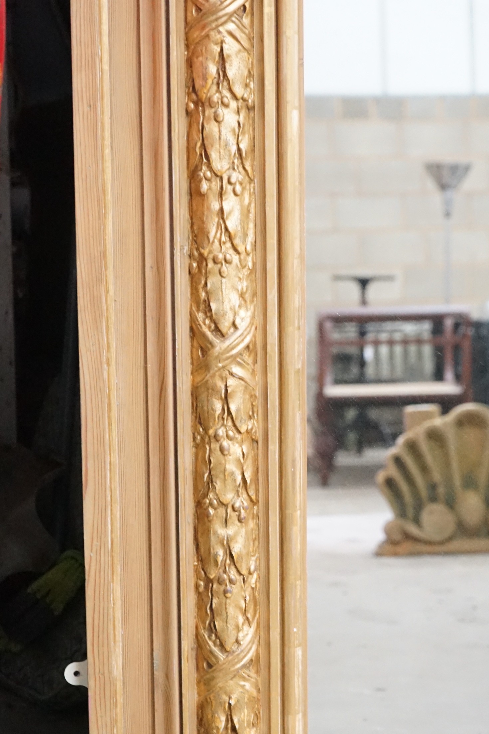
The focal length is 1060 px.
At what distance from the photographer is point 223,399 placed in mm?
1450

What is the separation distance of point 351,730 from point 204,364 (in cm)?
111

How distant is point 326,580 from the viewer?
2.95m

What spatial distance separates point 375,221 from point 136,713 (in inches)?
93.4

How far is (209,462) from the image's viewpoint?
4.80ft

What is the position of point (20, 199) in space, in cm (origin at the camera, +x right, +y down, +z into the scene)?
(-66, -49, 315)

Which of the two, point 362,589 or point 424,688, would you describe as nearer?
point 424,688

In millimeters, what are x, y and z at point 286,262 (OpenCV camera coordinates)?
(57, -143, 1466)

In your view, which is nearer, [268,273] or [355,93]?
[268,273]

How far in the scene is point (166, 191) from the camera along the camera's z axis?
1.44m

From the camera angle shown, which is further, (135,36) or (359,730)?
(359,730)

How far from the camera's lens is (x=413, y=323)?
9.04 ft

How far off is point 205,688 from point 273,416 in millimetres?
402

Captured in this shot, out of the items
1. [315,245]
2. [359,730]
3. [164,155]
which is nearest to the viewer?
[164,155]

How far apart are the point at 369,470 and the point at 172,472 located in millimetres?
1258

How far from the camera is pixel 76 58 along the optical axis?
144 cm

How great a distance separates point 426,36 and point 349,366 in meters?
1.07

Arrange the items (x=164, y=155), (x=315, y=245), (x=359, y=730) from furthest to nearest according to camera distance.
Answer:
(x=315, y=245) → (x=359, y=730) → (x=164, y=155)

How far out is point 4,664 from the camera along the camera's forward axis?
261cm

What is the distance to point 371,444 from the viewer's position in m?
2.45

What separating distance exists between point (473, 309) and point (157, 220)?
212 centimetres

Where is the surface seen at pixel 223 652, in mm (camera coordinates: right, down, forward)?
(-30, 402, 1470)

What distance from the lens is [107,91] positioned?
1.45m
